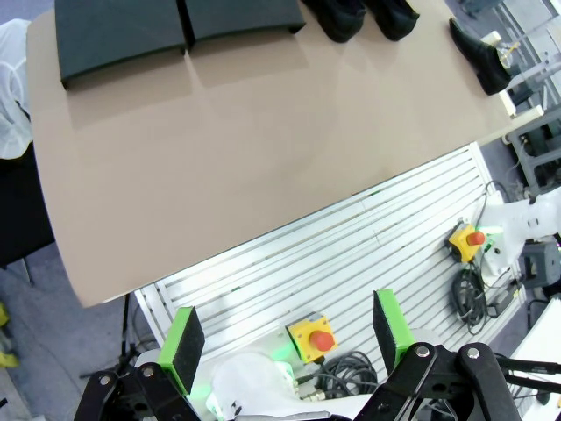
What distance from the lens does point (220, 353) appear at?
0.58m

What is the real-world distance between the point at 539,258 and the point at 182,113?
2.13 m

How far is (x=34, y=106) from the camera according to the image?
0.41 metres

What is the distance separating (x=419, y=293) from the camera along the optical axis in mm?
740

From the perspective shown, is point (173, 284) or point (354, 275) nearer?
point (173, 284)

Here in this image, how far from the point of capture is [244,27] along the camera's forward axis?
481mm

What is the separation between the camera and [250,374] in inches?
19.83

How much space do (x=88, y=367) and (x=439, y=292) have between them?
1.39 m

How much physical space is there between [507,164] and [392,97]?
7.022ft

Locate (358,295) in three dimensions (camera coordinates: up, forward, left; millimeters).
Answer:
(-179, 689, -173)

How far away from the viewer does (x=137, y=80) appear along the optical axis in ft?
1.56

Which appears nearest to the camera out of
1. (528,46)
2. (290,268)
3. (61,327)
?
(290,268)

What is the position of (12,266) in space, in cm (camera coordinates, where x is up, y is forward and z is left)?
(-22.9, 106.0, 122.0)

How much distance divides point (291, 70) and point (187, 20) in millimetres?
219

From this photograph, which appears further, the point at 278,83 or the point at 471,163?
the point at 471,163

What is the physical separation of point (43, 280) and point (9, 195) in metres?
0.52

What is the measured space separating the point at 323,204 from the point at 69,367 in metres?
1.33

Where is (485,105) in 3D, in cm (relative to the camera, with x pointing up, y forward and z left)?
(32.0, 75.5, -59.4)

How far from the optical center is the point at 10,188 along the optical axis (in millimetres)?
761

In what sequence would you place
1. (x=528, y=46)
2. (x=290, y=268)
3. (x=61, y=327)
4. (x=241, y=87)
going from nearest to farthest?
(x=241, y=87), (x=290, y=268), (x=61, y=327), (x=528, y=46)

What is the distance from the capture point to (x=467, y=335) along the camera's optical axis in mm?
769

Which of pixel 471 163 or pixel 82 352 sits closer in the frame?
pixel 471 163

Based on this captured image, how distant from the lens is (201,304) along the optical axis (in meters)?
0.59
